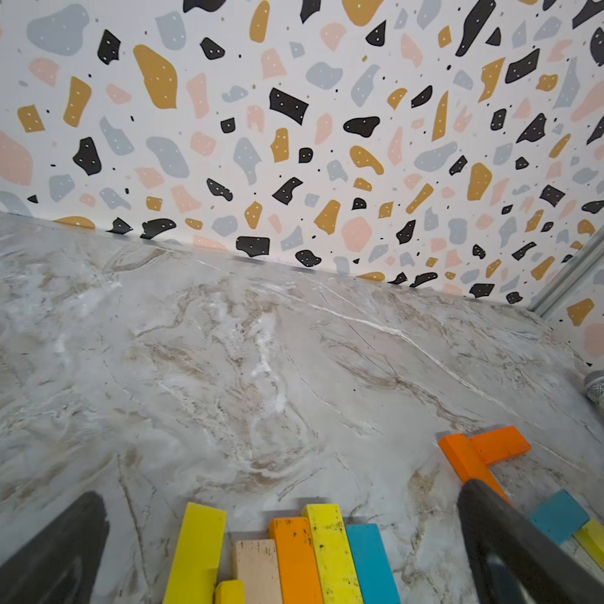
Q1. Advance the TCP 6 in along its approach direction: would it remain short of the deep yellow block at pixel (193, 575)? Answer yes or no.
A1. no

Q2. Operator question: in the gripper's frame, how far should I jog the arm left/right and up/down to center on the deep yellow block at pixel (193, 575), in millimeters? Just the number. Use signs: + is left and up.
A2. [48, -146]

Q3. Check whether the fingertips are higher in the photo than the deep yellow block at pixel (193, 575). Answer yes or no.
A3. yes

